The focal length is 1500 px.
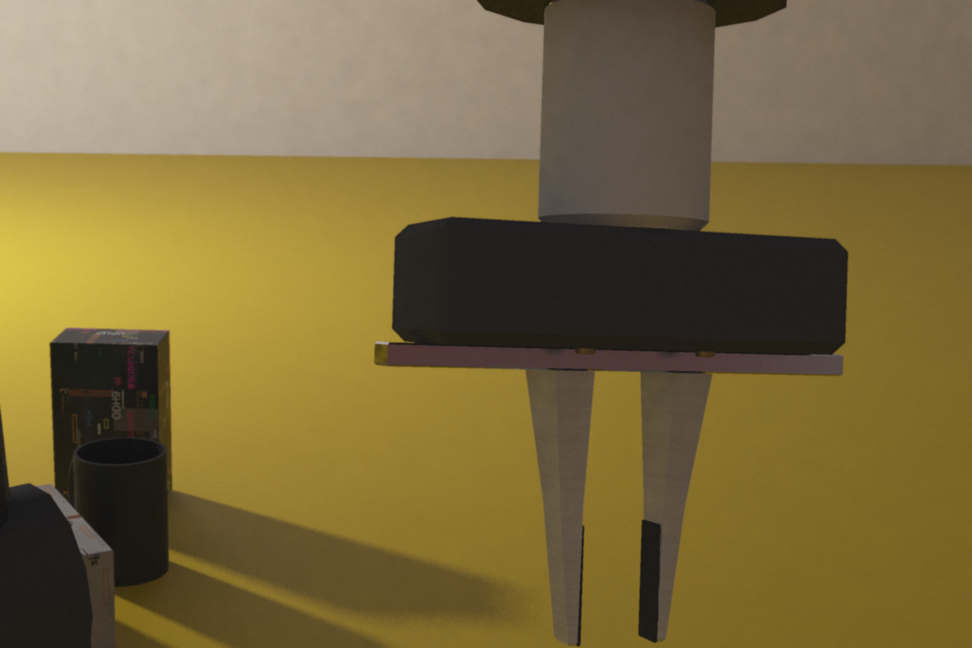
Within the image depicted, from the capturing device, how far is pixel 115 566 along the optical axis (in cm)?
127.7

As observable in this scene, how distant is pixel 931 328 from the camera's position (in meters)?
2.350

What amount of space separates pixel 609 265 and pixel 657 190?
23mm

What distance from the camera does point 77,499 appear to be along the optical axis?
128.2 centimetres

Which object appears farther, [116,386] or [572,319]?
[116,386]

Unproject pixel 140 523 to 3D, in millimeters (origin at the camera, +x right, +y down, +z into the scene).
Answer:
(-295, 170, 1276)

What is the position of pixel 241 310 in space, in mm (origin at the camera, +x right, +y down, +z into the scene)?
(-379, -21, 2324)

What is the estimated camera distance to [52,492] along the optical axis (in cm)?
123.0

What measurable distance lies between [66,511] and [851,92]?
12.000ft

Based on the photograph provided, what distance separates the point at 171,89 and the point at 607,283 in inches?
155.74

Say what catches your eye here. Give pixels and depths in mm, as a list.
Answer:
- mug (124, 503): 1266 mm

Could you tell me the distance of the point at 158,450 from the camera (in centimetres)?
131.9

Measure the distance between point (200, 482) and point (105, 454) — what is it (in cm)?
22.8

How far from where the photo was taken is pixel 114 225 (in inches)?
119.63

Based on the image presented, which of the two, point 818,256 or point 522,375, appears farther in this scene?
point 522,375

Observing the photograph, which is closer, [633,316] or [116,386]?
[633,316]

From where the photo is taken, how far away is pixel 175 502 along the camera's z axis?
148.6 cm

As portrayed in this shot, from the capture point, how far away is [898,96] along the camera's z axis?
4.477 metres
